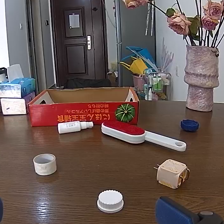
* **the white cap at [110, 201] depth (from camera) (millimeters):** 343
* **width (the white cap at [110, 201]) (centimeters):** 4.1
